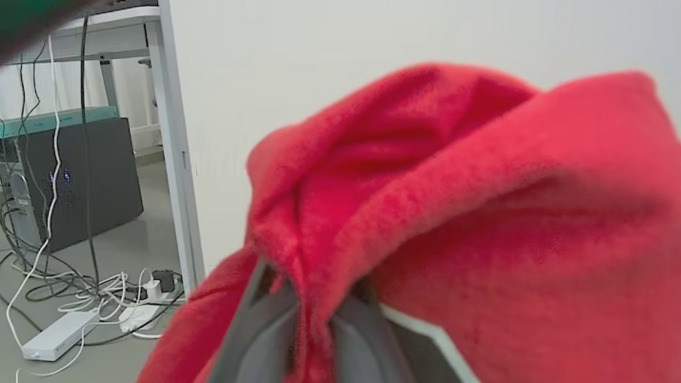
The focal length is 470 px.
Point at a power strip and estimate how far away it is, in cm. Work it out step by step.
Position in the image: (70, 329)
Edge pixels: (30, 359), (96, 310)
Apparent size = √((96 - 30)² + (359 - 310)²) = 82 px
Actual size ≈ 20.8 cm
Depth = focal length · actual size / apparent size = 470 · 20.8 / 82 = 119.2 cm
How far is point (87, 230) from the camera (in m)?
1.91
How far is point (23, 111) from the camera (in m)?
1.71
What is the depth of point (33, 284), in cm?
154.8
